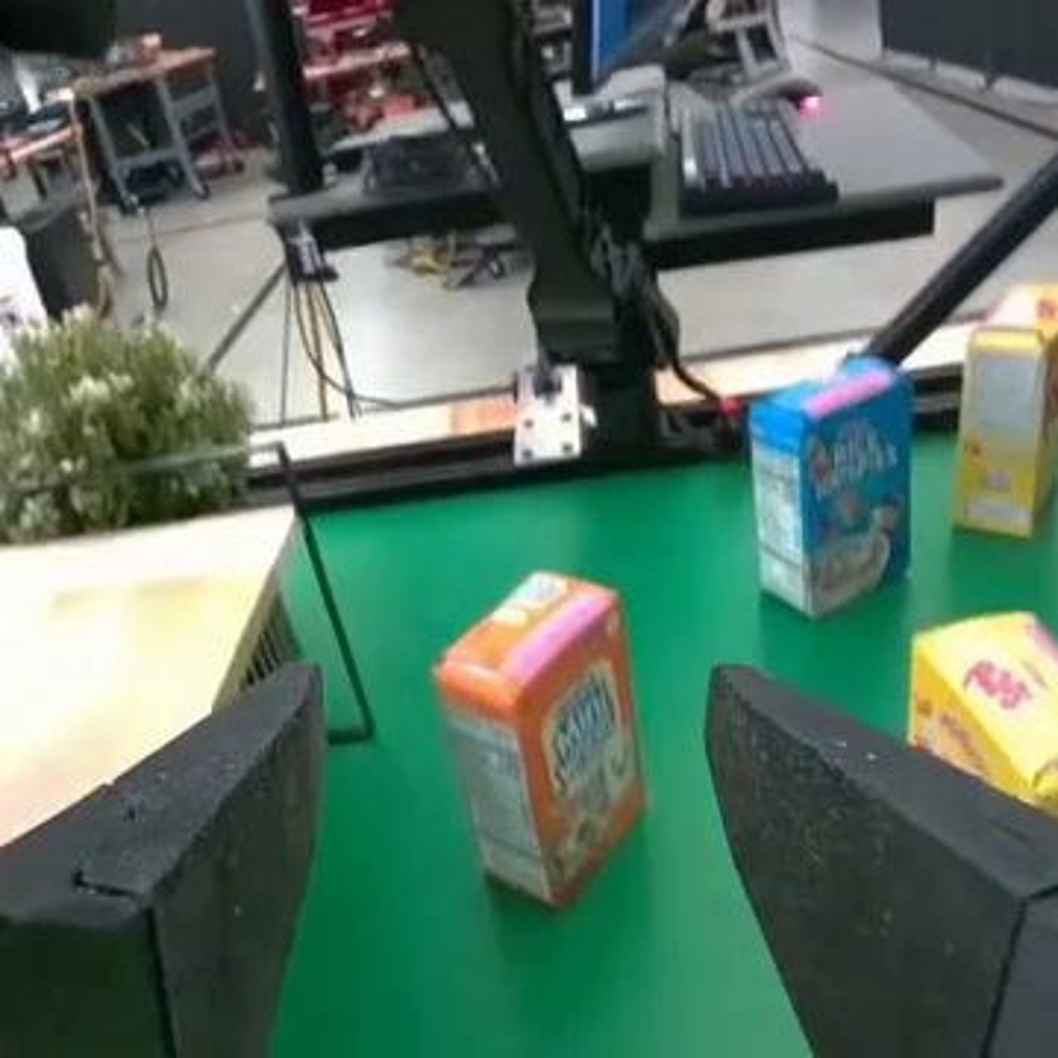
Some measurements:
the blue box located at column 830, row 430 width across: 3.3 inches
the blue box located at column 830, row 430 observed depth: 18.7 inches
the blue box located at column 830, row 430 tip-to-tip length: 5.0 inches
